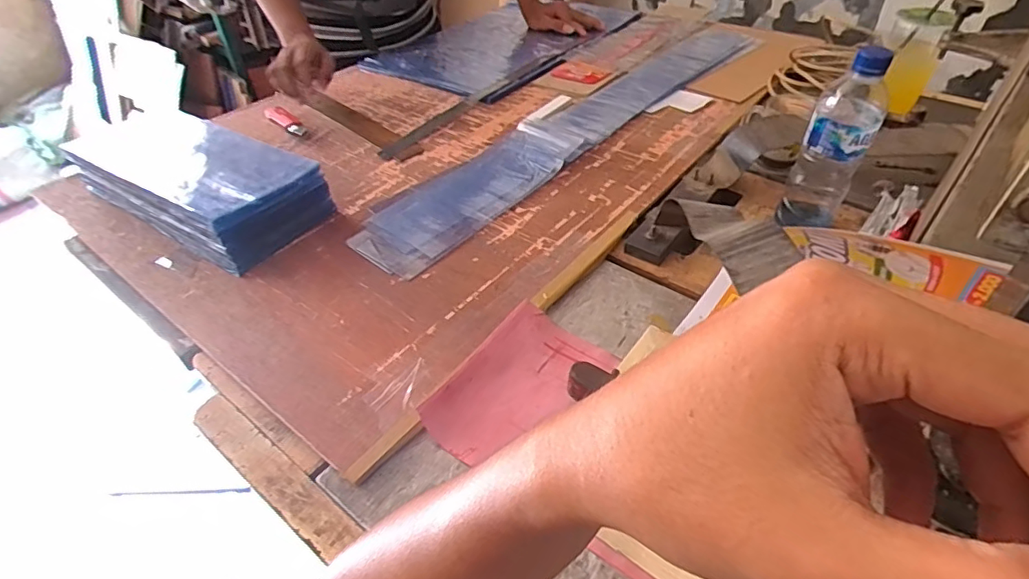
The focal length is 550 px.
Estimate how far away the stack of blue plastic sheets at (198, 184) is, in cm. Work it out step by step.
Edge pixels: (63, 143), (304, 234)
Real span ≈ 35.2 cm
Span in pixels = √((304 - 63)² + (234 - 143)²) = 258 px
Depth = focal length × real span / span in pixels = 550 × 35.2 / 258 = 75.0 cm
